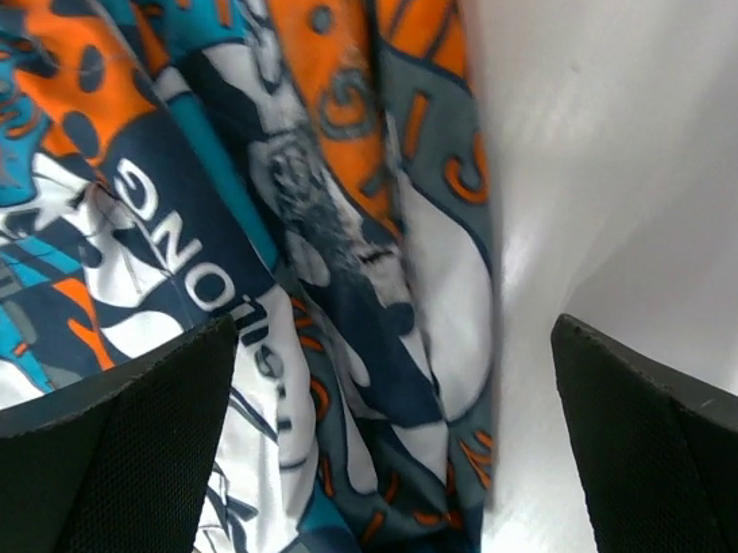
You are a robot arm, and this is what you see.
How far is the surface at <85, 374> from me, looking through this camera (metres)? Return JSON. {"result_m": 0.215}
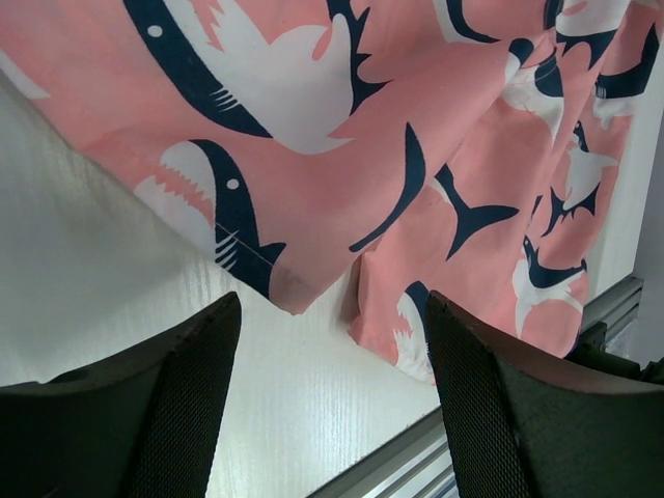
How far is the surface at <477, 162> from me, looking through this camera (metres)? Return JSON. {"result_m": 0.220}
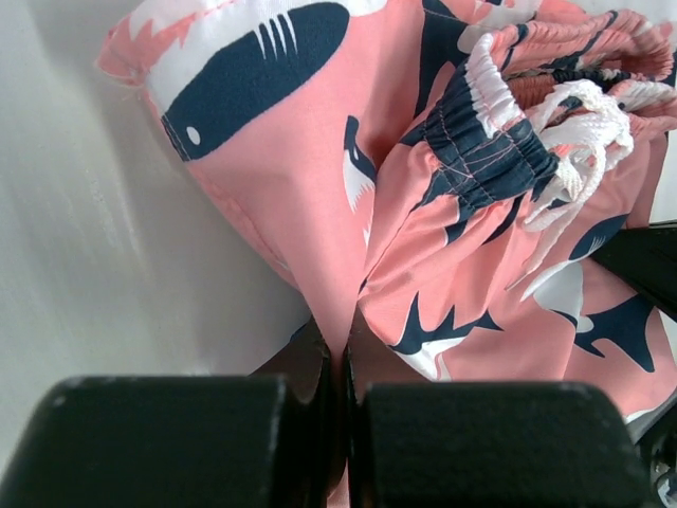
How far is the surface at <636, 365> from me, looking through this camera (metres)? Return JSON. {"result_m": 0.237}
